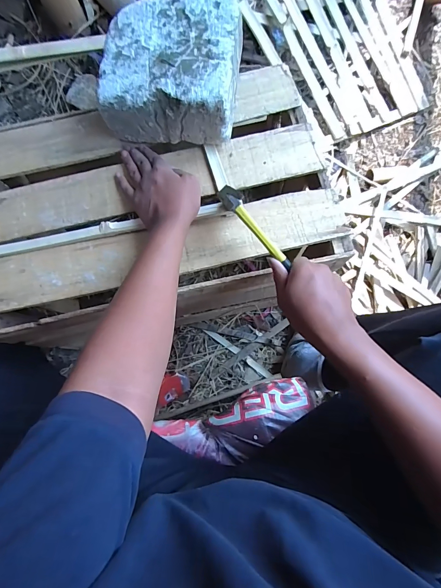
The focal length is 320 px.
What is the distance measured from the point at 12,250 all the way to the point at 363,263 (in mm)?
743

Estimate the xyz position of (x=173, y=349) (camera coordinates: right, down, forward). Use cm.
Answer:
(-11.7, 13.8, 79.8)

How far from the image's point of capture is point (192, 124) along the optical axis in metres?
0.47

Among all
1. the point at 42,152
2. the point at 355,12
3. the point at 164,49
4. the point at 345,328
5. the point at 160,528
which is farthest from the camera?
the point at 355,12

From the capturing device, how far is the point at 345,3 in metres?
0.87

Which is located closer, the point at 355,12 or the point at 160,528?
the point at 160,528

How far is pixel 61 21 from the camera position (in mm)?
841

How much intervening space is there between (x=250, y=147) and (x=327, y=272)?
10.39 inches

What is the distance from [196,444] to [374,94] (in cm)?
97.4

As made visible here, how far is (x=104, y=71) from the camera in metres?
0.46

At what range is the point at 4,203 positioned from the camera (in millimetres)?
515

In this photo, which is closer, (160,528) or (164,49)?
(160,528)

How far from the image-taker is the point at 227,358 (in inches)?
31.93

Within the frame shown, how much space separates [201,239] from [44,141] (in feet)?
1.07

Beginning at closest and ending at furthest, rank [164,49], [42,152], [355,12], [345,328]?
[345,328] → [164,49] → [42,152] → [355,12]

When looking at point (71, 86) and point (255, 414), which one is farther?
point (71, 86)

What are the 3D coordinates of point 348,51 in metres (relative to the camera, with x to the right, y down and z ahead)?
(0.348, -0.663, 0.874)

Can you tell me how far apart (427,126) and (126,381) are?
3.411 feet

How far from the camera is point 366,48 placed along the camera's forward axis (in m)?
0.88

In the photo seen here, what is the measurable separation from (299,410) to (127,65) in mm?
615

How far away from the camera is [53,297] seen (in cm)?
47.6

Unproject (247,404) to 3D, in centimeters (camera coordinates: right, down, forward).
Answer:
(4.7, 19.7, 57.0)

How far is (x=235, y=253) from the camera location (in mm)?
487
